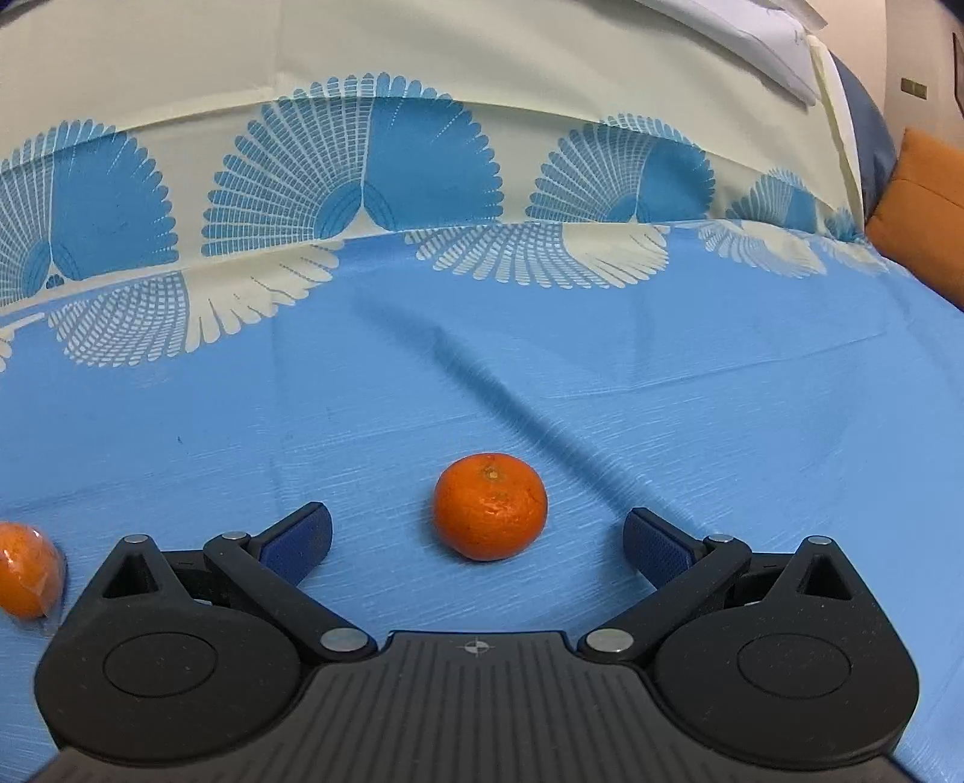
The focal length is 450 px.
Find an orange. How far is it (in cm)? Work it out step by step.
Location: (490, 504)
Edges: (433, 507), (547, 507)
Size in the image = 547 - 433 = 114 px
True size ≈ 3.4 cm
Depth = focal length × true size / size in the image = 450 × 3.4 / 114 = 13.4 cm
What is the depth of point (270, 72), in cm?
26.6
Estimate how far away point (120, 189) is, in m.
0.253
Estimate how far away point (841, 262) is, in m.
0.463
